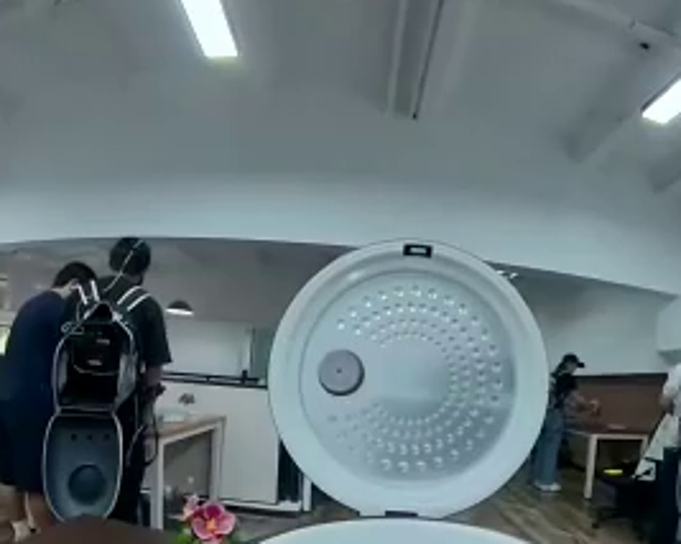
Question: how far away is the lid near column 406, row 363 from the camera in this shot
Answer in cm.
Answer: 35.7

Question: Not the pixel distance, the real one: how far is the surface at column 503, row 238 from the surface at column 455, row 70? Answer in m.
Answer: 1.523

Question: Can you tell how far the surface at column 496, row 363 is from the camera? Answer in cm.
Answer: 34.5

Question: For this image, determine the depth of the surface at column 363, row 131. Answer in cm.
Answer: 349.2

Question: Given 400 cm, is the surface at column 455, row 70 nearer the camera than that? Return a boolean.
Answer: true

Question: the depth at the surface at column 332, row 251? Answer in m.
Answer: 3.504

